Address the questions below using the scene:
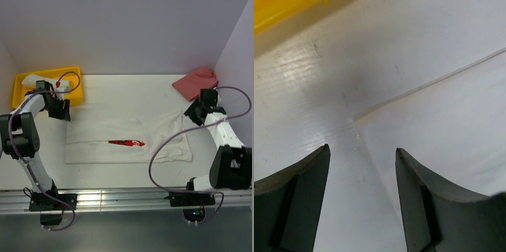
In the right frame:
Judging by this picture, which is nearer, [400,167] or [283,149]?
[400,167]

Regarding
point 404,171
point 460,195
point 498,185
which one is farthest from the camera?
point 498,185

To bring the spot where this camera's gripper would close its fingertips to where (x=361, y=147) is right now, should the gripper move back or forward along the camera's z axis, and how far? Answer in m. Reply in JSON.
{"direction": "forward", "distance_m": 0.092}

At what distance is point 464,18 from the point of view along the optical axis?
0.23m

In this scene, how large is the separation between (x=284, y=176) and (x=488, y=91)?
250mm

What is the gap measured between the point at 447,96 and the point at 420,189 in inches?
7.35

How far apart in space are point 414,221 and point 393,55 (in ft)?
0.57

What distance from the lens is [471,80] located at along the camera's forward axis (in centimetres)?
24.5

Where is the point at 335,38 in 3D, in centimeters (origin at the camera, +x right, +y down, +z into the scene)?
(-4.4, -8.6, 20.1)

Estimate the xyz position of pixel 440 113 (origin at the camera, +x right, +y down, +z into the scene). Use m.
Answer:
(0.073, -0.015, 0.250)

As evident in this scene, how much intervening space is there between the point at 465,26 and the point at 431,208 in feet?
0.74

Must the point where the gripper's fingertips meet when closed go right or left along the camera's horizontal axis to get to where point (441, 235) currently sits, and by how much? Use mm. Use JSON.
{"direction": "right", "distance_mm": 31}

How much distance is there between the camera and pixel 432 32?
0.22 meters

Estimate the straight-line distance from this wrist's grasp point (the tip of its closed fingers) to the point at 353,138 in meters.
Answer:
0.09

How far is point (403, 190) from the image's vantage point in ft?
0.39

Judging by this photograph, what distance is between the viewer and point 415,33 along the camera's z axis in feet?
0.71

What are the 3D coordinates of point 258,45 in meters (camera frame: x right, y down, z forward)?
(-0.115, -0.075, 0.186)

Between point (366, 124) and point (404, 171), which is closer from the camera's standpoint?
point (404, 171)

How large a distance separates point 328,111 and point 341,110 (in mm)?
14

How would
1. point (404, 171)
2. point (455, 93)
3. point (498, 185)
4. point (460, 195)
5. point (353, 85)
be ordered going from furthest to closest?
point (498, 185) > point (455, 93) > point (353, 85) > point (404, 171) > point (460, 195)

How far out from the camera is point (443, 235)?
0.06 m

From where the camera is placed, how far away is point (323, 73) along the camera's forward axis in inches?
8.15

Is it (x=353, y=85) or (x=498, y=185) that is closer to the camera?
(x=353, y=85)

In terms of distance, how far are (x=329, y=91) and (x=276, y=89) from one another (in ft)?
0.17

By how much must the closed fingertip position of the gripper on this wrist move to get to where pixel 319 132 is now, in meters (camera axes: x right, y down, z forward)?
(-0.053, -0.011, 0.075)

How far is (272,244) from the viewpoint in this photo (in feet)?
0.23

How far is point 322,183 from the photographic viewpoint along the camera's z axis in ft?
0.42
